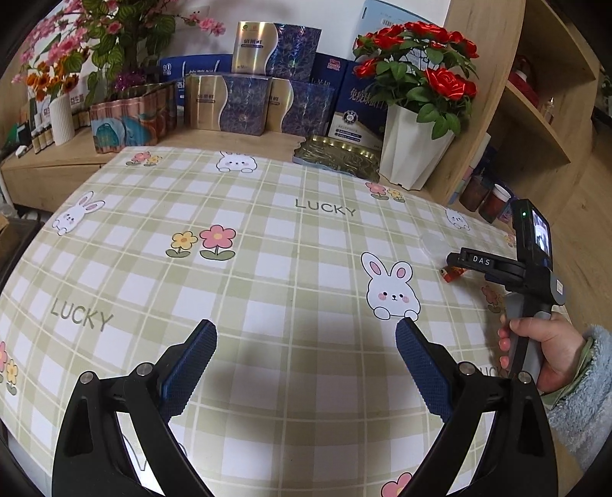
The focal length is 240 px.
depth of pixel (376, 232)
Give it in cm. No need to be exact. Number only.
33

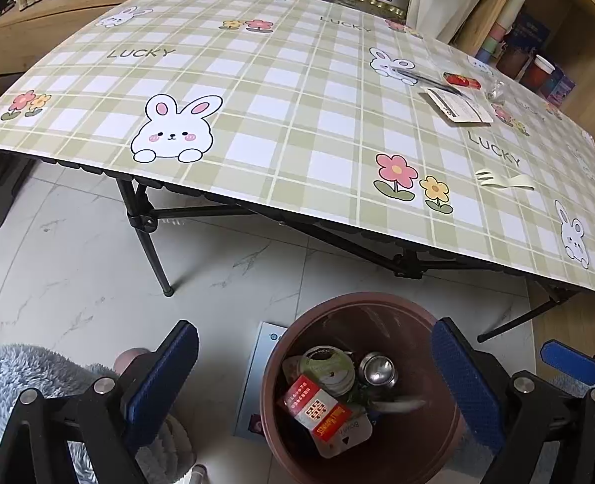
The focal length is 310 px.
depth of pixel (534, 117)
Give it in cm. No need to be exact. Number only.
44

